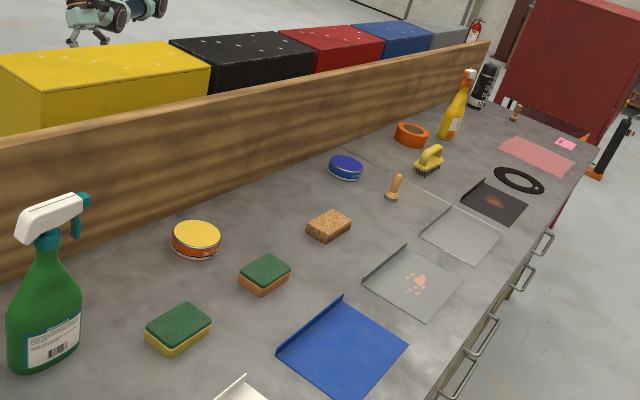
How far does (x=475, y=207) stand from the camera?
1.66m

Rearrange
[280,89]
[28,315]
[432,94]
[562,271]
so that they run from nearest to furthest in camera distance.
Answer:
[28,315], [280,89], [432,94], [562,271]

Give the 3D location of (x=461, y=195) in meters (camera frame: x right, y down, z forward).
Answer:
(0.431, -0.014, 1.711)

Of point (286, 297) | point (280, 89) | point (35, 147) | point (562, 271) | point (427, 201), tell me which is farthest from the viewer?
point (562, 271)

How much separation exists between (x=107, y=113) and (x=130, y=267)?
292mm

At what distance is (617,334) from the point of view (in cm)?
291.7

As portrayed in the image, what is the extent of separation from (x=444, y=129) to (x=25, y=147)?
1.52 metres

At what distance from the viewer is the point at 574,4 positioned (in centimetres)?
273.5

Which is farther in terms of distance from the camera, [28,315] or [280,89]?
[280,89]

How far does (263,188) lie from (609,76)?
211.2cm

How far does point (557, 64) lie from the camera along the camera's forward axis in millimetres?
2855

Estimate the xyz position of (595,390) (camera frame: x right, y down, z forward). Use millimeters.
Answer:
(1223, 846, 2493)

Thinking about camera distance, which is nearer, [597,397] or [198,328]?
[198,328]

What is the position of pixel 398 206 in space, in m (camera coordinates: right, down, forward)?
(0.216, 0.018, 1.544)

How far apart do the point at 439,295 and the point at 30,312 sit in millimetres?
807

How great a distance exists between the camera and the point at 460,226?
1530 millimetres

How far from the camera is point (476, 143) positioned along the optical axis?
2152mm

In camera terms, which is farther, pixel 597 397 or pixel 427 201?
pixel 597 397

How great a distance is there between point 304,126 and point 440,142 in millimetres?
713

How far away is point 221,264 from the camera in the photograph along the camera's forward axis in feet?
3.71

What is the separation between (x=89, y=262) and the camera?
3.408 ft

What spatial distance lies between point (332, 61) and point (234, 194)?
54.6 cm

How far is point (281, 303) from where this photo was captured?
1.08 meters
